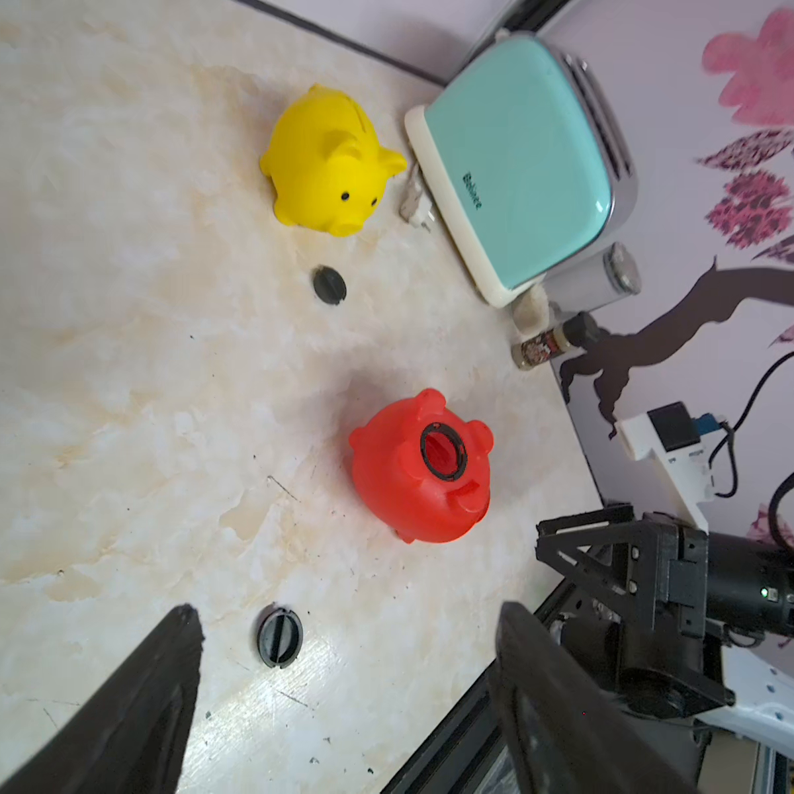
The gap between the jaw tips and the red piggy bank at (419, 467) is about 9.4in.
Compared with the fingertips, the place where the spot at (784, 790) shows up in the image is lower.
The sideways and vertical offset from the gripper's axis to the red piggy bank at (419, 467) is 2.2in to the right and 4.4in down.
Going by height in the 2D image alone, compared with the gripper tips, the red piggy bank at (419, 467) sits higher.
